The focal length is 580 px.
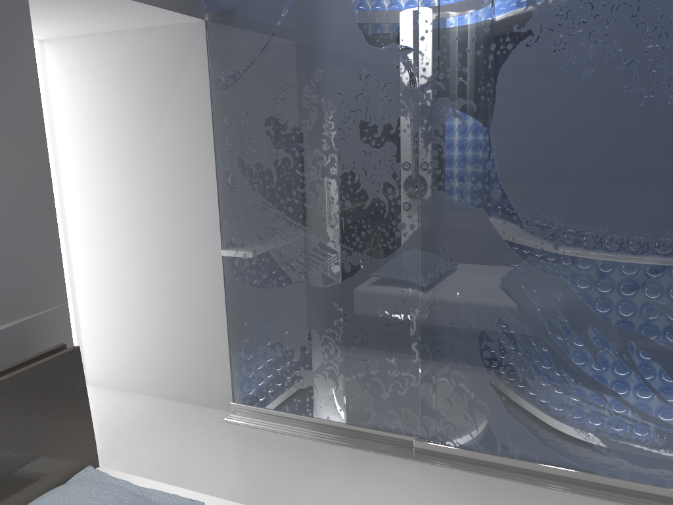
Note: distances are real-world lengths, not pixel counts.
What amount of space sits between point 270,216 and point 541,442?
1.56 meters

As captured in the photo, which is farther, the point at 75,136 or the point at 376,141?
the point at 75,136

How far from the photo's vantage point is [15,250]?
1.90m

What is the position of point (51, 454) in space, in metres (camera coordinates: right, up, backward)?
(-0.88, -0.62, -1.79)

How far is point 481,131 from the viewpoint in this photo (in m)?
2.29

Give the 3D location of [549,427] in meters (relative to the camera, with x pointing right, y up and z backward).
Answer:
(0.88, -0.73, -2.42)

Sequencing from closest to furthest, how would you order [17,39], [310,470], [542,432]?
[17,39]
[542,432]
[310,470]

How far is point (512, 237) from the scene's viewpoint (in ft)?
7.62

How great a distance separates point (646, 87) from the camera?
6.68ft

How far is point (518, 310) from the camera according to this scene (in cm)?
237

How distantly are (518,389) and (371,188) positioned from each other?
1056 millimetres

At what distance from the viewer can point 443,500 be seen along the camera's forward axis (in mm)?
2361

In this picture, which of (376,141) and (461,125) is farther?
(376,141)

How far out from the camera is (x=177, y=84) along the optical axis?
287cm

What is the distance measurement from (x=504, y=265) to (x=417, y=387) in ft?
2.32

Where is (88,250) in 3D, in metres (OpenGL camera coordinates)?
(-1.42, 0.01, -3.34)

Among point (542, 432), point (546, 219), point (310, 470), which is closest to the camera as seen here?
point (546, 219)

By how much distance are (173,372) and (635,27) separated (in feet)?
8.96

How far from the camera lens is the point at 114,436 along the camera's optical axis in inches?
116

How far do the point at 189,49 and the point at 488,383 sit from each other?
2067 mm

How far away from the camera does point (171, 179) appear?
9.83 ft

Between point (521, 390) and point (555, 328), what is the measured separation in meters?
0.31

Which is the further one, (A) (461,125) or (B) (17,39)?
(A) (461,125)
